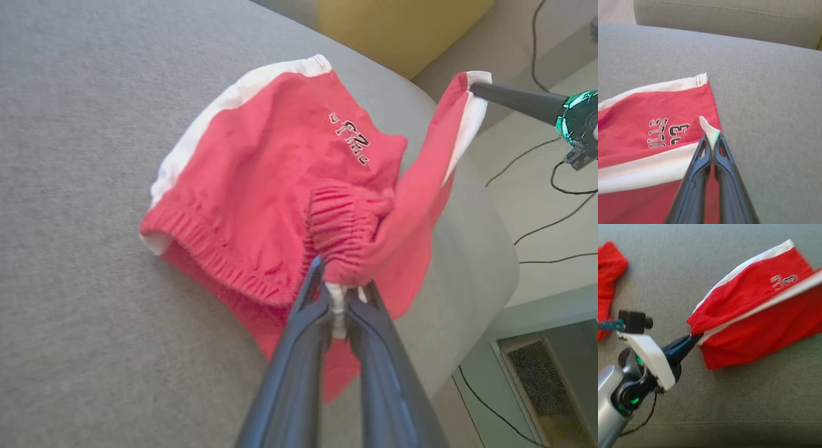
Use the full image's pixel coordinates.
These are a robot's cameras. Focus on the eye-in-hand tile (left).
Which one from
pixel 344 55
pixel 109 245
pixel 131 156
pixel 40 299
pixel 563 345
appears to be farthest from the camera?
pixel 563 345

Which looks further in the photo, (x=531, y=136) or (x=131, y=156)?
(x=531, y=136)

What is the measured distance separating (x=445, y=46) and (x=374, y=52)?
0.20 metres

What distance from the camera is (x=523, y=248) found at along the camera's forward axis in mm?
798

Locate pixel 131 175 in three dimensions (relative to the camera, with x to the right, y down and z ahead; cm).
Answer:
(-9.0, -2.6, 17.7)

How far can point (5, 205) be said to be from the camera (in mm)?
140

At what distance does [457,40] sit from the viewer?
0.71 meters

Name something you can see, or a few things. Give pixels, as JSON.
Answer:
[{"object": "floor grille", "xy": [548, 392]}]

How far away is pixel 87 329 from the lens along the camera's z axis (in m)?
0.14

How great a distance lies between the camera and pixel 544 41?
588mm

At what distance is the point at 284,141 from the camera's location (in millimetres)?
241

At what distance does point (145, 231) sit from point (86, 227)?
0.03 meters

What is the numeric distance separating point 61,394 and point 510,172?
101.3 cm

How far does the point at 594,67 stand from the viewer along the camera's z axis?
624mm

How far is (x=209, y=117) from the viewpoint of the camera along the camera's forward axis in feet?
0.70

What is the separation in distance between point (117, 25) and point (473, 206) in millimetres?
515

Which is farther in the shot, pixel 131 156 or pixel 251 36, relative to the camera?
pixel 251 36

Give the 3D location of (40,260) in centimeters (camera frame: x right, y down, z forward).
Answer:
(-10.9, 1.6, 13.9)
